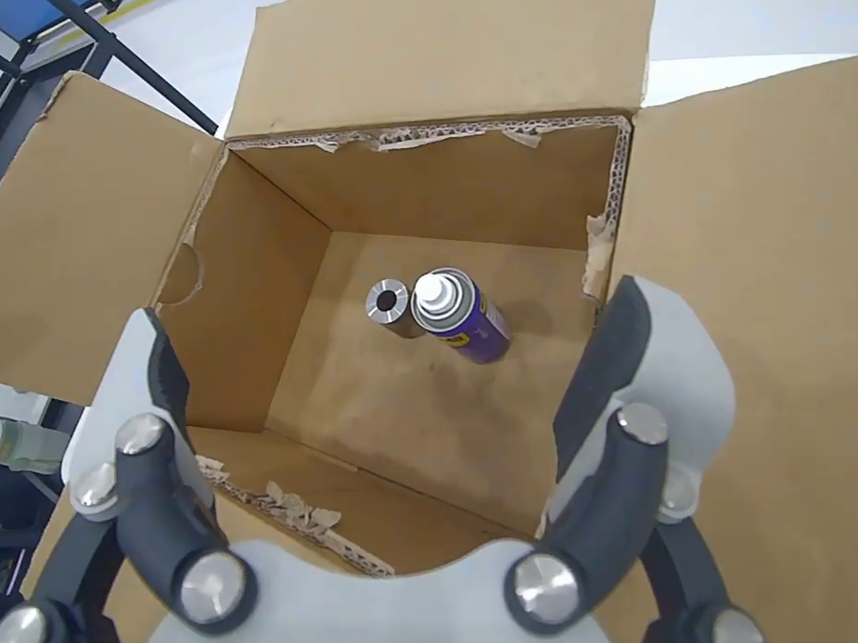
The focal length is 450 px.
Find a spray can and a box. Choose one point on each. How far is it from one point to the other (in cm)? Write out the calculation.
Spray can: at (454, 308), depth ≈ 26.8 cm
Box: at (441, 108), depth ≈ 26.4 cm
Offset in the image plane ≈ 11.9 cm
Depth offset = 26.8 - 26.4 = 0.4 cm
Total distance = sqrt(offset in the image plane^2 + depth offset^2) = sqrt(11.9^2 + 0.4^2) = 11.9 cm
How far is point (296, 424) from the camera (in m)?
0.413
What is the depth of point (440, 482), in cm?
33.6
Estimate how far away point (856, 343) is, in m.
0.121
